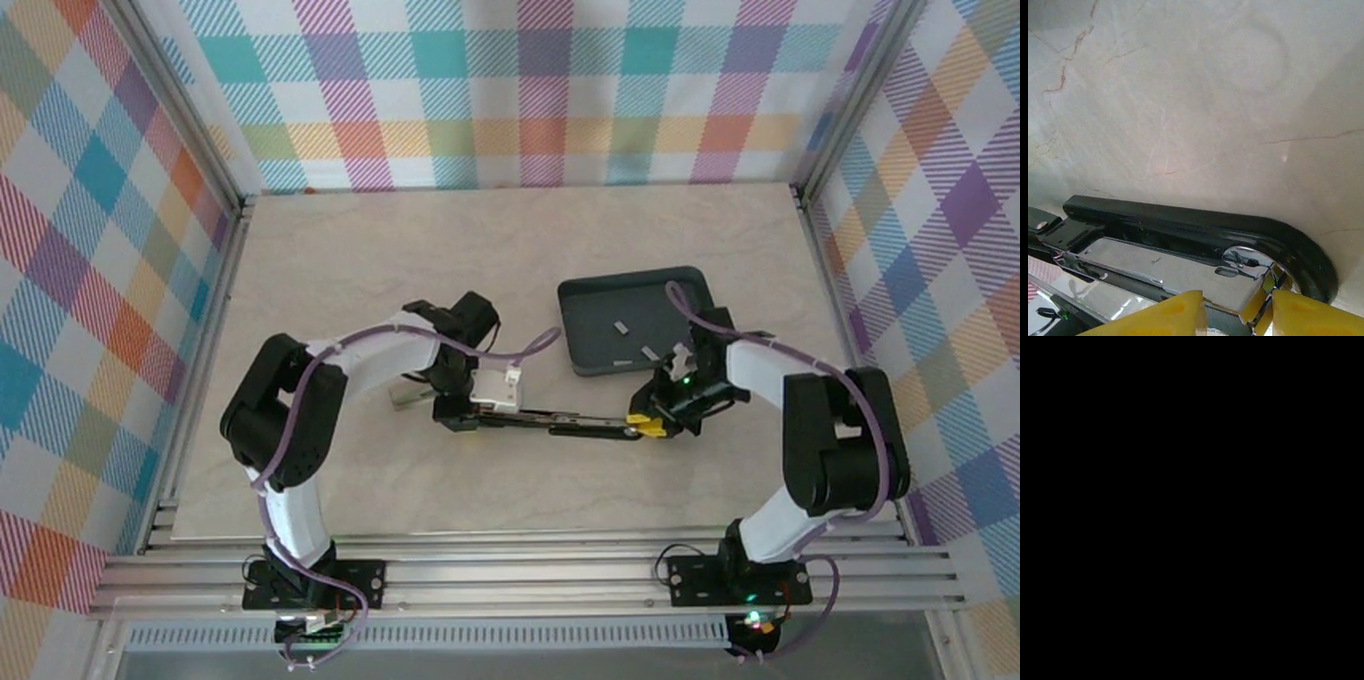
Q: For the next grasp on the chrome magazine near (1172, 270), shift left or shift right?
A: That's left.
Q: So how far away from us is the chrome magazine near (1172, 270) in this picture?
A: Somewhere near 10.8 cm.
